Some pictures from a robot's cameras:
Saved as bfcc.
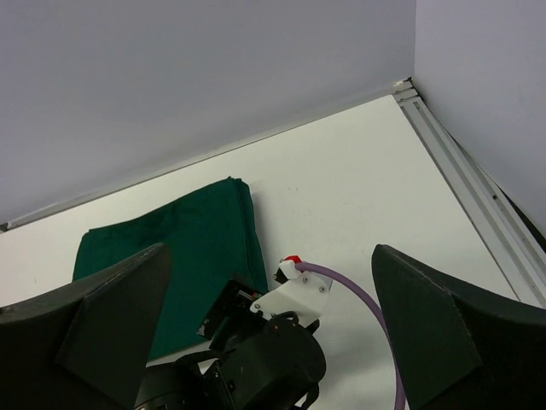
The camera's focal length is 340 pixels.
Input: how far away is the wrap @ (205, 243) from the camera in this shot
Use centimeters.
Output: approximately 61.0 centimeters
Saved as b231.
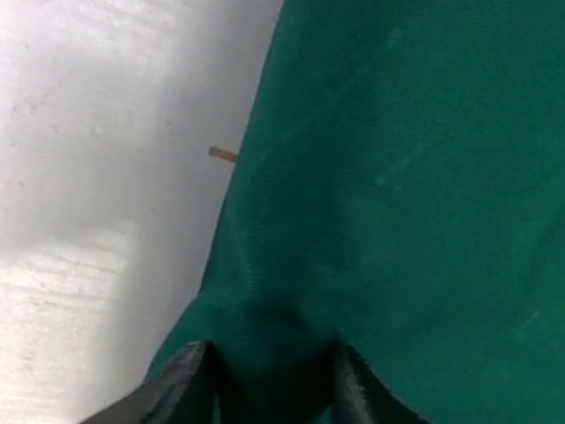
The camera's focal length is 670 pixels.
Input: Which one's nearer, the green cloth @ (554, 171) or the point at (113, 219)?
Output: the green cloth @ (554, 171)
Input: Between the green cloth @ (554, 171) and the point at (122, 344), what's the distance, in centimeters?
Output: approximately 12.8 centimeters
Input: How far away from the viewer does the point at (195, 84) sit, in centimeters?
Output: approximately 17.8 centimeters
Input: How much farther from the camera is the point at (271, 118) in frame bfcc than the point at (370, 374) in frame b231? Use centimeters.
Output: 67.7 centimeters
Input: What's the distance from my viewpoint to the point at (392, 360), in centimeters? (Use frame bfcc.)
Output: approximately 46.6 centimeters
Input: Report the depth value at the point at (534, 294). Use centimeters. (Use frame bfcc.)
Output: approximately 46.1 centimeters
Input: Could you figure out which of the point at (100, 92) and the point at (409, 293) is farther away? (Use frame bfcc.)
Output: the point at (100, 92)
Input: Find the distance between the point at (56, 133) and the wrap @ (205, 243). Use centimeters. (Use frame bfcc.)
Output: approximately 43.8 centimeters
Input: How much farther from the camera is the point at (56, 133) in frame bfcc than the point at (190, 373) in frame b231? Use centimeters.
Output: 61.5 centimeters
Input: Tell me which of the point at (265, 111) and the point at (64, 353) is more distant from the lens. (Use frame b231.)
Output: the point at (64, 353)
